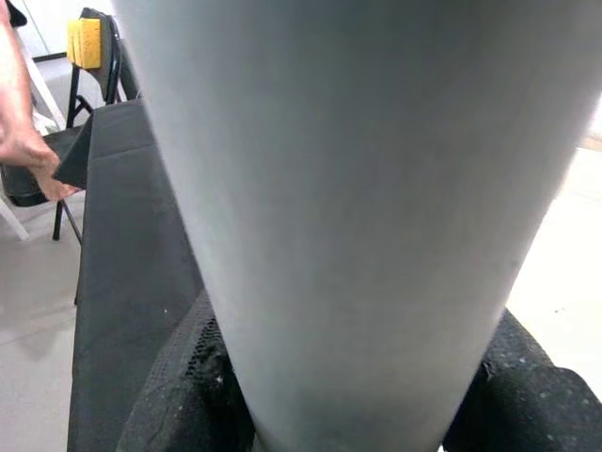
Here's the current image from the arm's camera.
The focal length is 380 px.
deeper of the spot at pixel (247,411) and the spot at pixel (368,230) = The spot at pixel (247,411).
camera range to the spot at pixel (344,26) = 0.032 m.
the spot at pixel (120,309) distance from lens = 0.243 m.
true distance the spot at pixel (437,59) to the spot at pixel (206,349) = 0.054 m.
